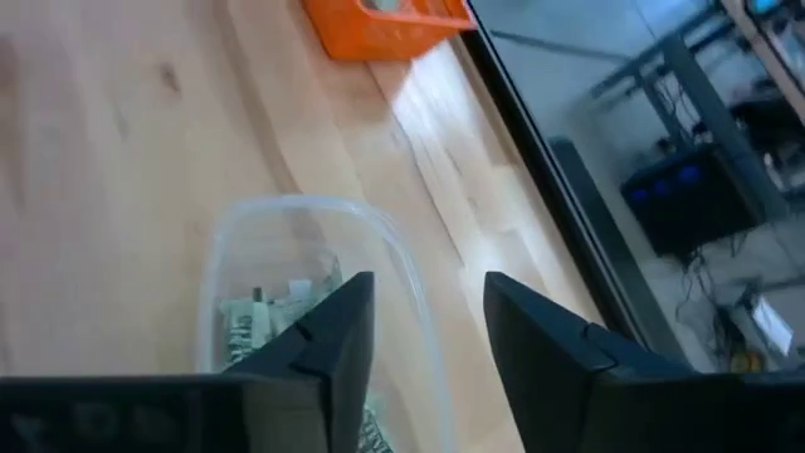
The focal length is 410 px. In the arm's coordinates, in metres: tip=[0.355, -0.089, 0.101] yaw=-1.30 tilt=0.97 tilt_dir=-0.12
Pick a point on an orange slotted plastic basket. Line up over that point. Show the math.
Orange slotted plastic basket: at (365, 33)
Going straight down, the gripper lands at: (304, 363)
Gap right in the picture ~ 0.004 m
Gap up in the picture ~ 0.201 m
Picture right, in the arm's axes = (cos(yaw), sin(yaw)) = (cos(-1.30), sin(-1.30)) = (0.267, -0.964)
Picture up, in the arm's axes = (-sin(yaw), cos(yaw)) = (0.964, 0.267)
Move = gap right * picture right + gap up * picture up = 0.004 * (0.267, -0.964) + 0.201 * (0.964, 0.267) = (0.195, 0.050) m
Target = tip + move = (0.355, -0.089) + (0.195, 0.050) = (0.550, -0.039) m
Length of the move = sqrt(0.195**2 + 0.050**2) = 0.201 m
Already lined up (within 0.02 m)? 0.201 >= 0.02, so no
